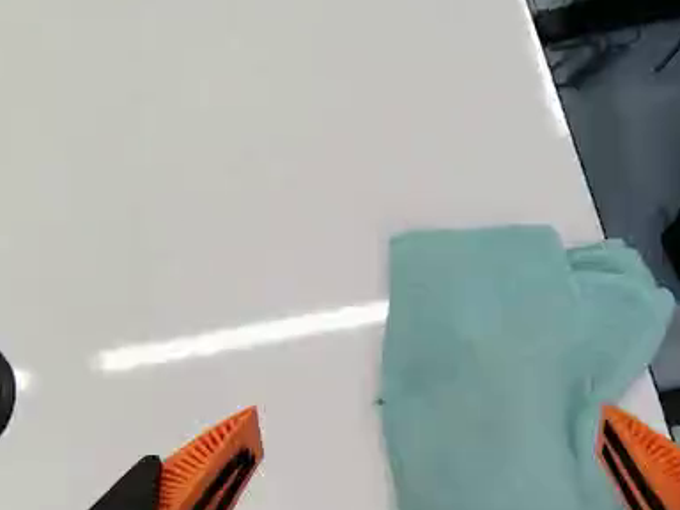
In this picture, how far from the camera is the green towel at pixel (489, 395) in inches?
9.8
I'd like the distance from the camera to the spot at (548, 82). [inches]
13.7
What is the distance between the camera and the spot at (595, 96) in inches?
46.6
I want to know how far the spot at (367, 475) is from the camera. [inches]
10.9
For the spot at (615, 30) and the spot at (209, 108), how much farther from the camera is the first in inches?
32.8
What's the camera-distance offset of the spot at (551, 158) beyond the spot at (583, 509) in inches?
4.6
